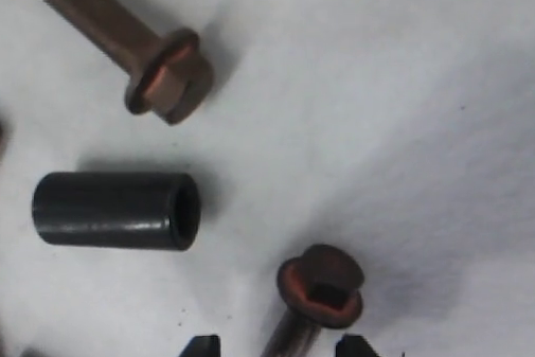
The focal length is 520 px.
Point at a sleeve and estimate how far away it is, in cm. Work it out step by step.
Position in the image: (117, 209)
Edges: (32, 211), (200, 211)
Apparent size = 200 - 32 = 168 px
Actual size: about 3.7 cm
Distance from the camera = focal length * actual size / apparent size = 520 * 3.7 / 168 = 11.5 cm
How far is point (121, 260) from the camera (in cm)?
13.8
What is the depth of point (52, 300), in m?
0.148
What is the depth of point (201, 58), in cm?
10.4
